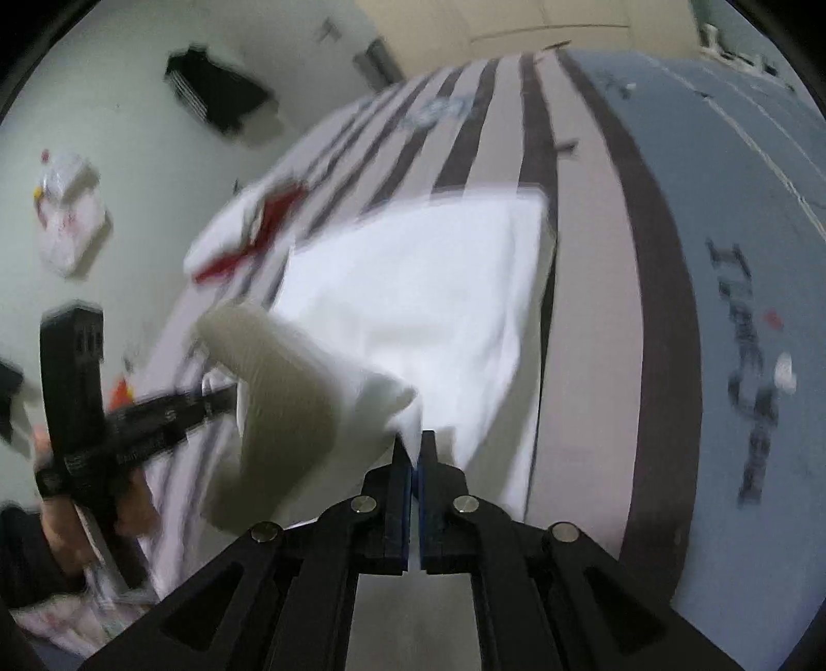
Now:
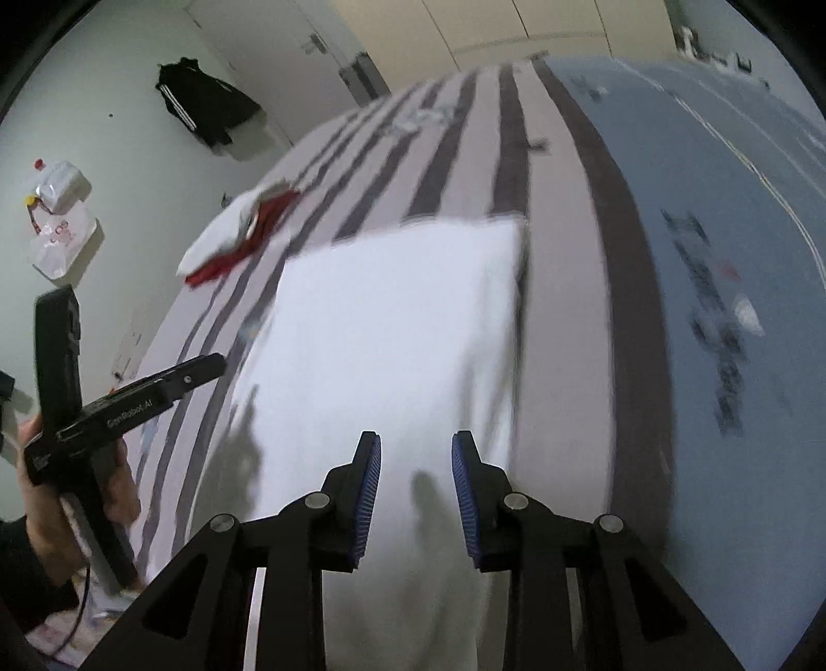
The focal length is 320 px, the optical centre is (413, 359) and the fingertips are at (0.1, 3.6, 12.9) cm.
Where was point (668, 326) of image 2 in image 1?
[703, 378]
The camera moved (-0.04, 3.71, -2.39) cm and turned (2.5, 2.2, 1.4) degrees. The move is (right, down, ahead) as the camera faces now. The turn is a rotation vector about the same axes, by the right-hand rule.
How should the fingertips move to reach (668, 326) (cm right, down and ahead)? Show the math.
In image 1: (703, 378)
Lens distortion: too large to triangulate
Estimated depth ≈ 15.9 cm
Right of the camera ≈ 16.6 cm
Down from the camera ≈ -2.2 cm
From the fingertips = (right, down, depth) - fingertips = (16.6, -2.2, 15.9) - (0.1, 3.6, 12.9) = (16.5, -5.8, 3.0) cm
Between the fingers? no
